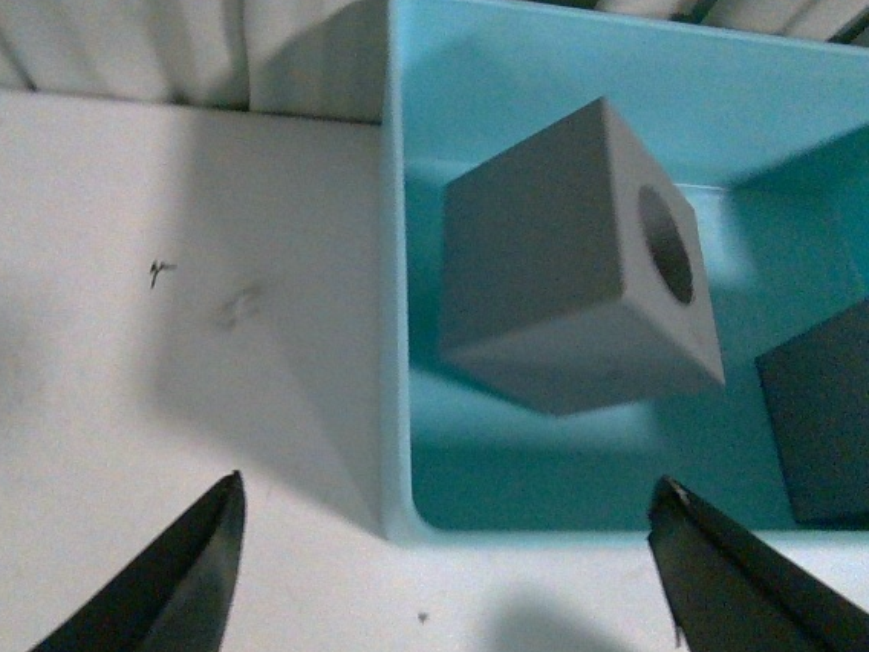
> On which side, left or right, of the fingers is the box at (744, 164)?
right
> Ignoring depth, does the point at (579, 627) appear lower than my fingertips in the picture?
Yes.
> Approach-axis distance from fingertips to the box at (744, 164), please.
30.4 centimetres forward.
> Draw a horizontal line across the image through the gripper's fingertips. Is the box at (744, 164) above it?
Yes.
